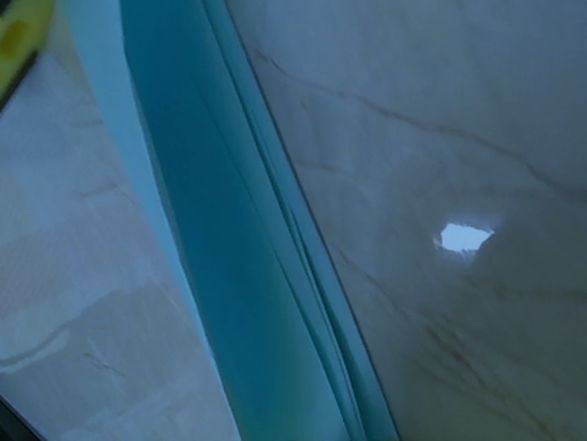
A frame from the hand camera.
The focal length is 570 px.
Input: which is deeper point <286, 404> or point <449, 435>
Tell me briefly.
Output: point <286, 404>
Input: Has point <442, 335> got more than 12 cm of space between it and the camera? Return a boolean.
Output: false
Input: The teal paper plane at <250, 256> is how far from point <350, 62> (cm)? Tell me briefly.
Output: Roughly 4.0 cm in a straight line.
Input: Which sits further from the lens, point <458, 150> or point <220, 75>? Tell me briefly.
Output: Point <220, 75>, I'd say.
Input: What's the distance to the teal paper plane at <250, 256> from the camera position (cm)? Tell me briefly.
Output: Its depth is about 9.9 cm.
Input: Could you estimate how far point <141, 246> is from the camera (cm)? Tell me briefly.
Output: Estimated at 13.8 cm.
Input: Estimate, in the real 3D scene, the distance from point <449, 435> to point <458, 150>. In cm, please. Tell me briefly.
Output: Best guess: 4.5 cm.
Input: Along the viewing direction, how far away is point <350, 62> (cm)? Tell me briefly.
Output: Point <350, 62> sits about 7.2 cm away.
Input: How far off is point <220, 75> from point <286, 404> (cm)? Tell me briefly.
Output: They're about 5.9 cm apart.
